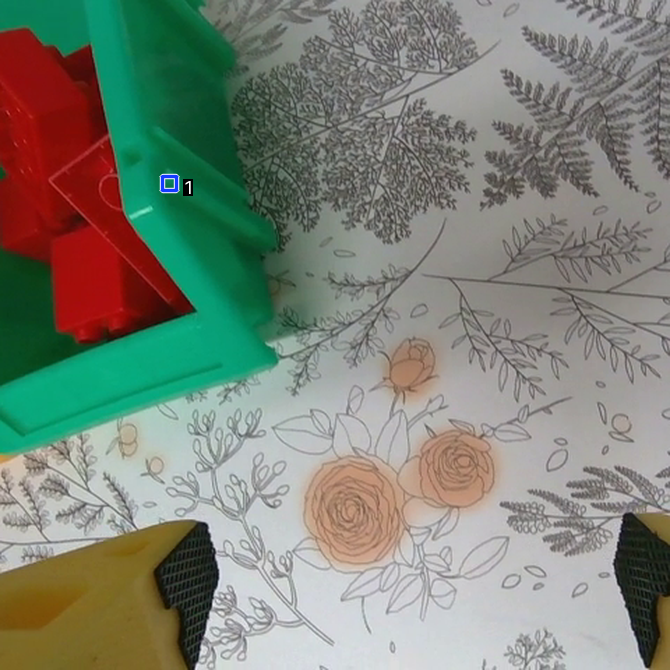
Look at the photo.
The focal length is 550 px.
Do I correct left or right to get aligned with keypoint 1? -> left
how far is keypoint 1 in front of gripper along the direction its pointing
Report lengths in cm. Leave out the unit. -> 8.6
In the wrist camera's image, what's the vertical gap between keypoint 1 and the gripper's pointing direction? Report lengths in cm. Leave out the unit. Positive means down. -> -4.6
